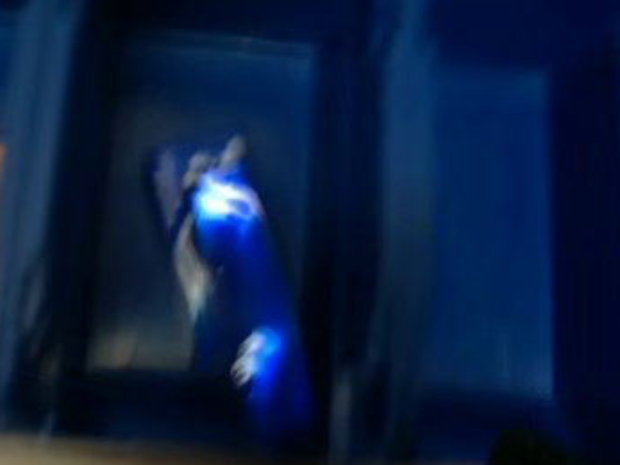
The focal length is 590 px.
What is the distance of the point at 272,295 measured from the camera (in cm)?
16.7

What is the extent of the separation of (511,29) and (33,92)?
0.570 feet

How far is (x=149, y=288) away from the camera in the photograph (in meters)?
0.215

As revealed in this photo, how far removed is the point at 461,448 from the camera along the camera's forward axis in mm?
206

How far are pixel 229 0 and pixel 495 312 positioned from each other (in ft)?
0.518

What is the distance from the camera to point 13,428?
0.136 m

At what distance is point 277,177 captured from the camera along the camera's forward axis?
0.235m

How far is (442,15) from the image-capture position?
219 millimetres

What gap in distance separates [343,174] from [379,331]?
0.061 meters

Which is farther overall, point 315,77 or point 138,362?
point 315,77

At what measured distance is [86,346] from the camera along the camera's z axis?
202 mm

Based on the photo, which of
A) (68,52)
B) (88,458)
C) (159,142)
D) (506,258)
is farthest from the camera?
(506,258)

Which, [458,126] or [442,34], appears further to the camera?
[458,126]

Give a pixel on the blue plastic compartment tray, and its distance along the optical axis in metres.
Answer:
(545, 219), 0.258 metres

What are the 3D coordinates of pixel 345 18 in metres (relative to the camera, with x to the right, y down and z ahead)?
(0.012, -0.075, 0.210)

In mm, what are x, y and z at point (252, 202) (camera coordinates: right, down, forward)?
(-17, -9, 171)

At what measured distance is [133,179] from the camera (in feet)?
0.727

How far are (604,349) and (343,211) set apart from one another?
0.351ft
